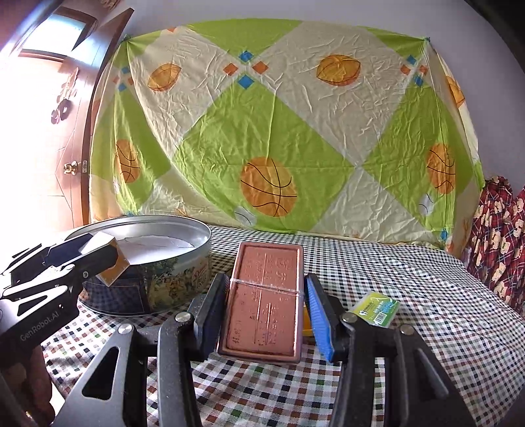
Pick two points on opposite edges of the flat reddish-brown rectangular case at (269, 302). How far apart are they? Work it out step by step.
Actual span: about 4.0 cm
Edge pixels: (227, 298), (303, 306)
Span in the image = sqrt((303 - 227)^2 + (306 - 298)^2) = 76 px
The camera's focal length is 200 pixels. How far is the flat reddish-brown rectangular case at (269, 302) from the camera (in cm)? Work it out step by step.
Depth = focal length * actual span / span in the image = 200 * 4.0 / 76 = 10.5 cm
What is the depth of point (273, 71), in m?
0.447
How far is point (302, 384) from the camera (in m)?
0.128
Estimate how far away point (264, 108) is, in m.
0.476
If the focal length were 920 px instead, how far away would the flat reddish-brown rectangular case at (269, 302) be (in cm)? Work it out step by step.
Depth = focal length * actual span / span in the image = 920 * 4.0 / 76 = 48.4 cm
